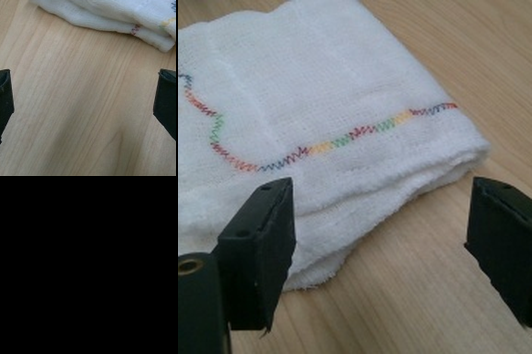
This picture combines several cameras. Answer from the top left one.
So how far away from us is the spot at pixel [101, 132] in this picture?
13.1 centimetres
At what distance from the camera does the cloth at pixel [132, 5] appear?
13.6 centimetres
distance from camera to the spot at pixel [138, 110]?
13.6 centimetres
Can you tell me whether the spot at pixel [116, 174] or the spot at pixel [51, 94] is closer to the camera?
The spot at pixel [116, 174]
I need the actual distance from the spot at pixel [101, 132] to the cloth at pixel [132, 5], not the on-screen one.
8.8 centimetres
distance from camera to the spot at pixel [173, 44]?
14.6 centimetres
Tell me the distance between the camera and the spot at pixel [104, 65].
15.1 centimetres
